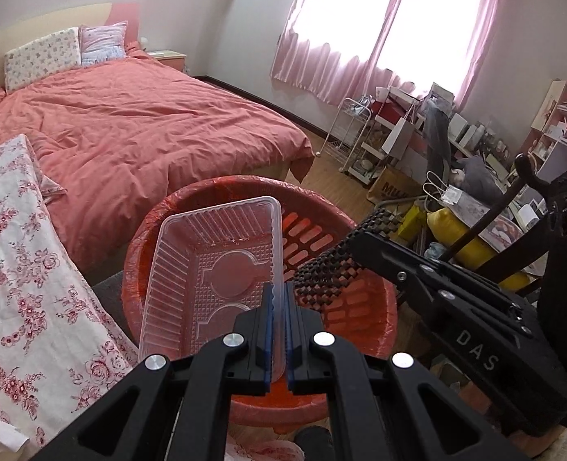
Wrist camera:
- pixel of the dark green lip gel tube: not found
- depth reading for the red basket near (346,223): 1.0 feet
